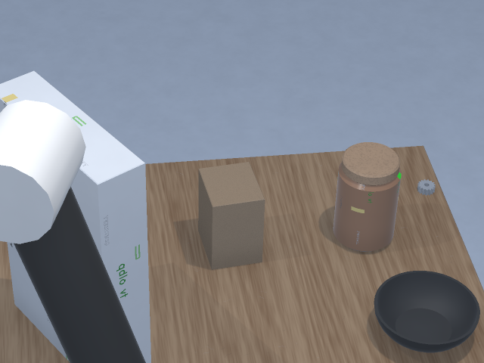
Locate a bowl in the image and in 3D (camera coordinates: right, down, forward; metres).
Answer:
(426,311), at (0.212, 0.149, 1.457)

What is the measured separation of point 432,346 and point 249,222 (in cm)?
25.9

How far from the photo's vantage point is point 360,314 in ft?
4.778

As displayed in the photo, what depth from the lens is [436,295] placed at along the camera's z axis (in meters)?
1.462

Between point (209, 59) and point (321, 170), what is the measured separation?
1.633 m

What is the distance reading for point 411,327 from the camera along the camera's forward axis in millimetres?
1435

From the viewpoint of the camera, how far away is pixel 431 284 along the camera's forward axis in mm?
1463

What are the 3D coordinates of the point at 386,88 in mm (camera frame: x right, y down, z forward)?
(362, -234, 3175)

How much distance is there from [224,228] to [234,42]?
1898 millimetres

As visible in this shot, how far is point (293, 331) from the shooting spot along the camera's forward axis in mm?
1432

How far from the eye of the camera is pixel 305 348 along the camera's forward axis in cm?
141.2

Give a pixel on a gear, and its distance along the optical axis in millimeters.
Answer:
(426, 187), 1628 millimeters

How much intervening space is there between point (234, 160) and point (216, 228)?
224 millimetres

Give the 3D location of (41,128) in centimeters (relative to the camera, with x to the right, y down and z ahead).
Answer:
(-15.6, -4.1, 98.7)

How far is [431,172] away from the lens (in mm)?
1667

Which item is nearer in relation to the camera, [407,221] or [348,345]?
[348,345]

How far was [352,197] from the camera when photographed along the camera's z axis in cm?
148.9
